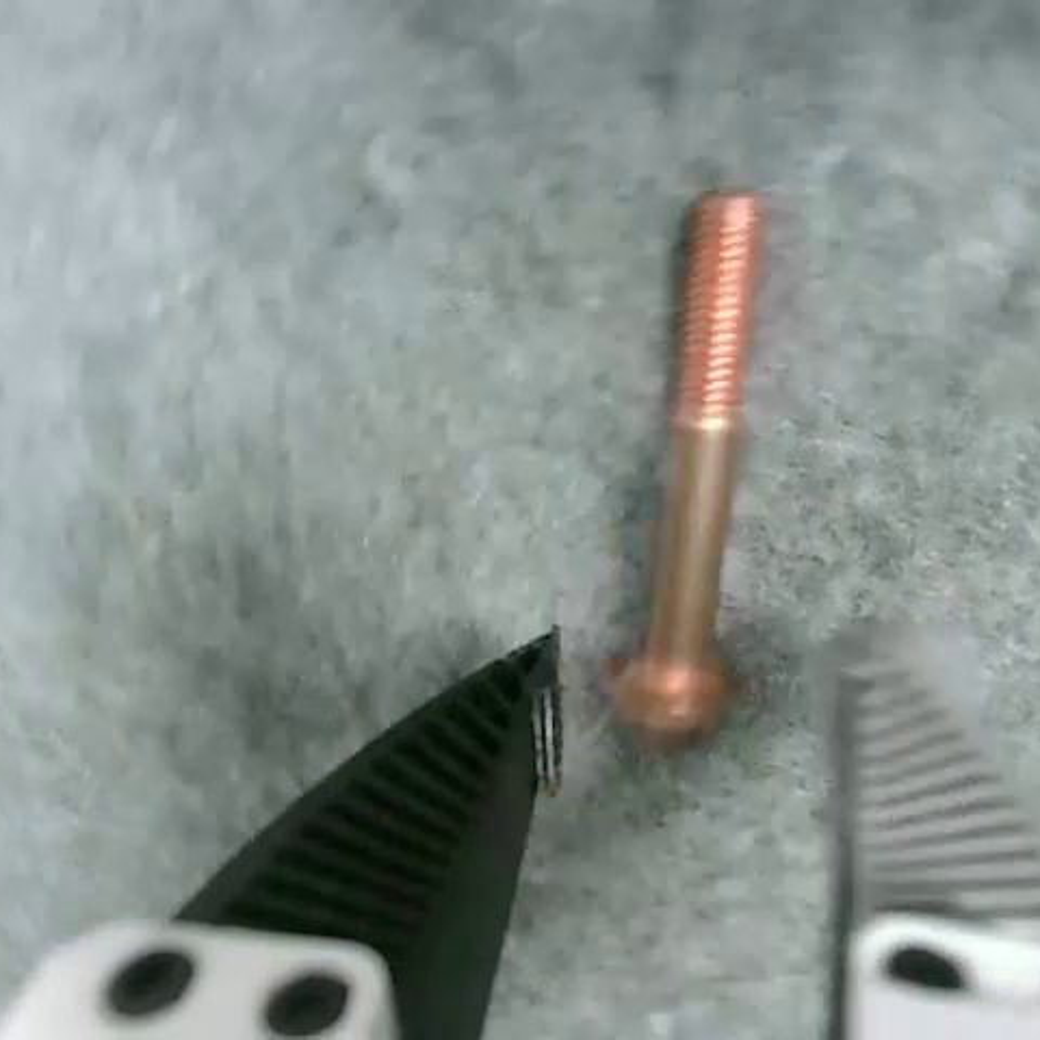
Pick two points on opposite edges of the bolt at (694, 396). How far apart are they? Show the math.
Physical size ≈ 7.6 cm
Endpoints: (667, 740), (710, 194)
Apparent size = √((710 - 667)² + (740 - 194)²) = 548 px
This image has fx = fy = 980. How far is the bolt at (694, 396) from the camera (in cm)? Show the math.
Distance = focal length · physical size / apparent size = 980 · 7.6 / 548 = 13.6 cm
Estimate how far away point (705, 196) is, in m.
0.124
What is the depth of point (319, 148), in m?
0.133
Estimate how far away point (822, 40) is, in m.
0.117
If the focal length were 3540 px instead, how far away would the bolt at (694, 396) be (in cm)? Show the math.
Distance = focal length · physical size / apparent size = 3540 · 7.6 / 548 = 49.1 cm
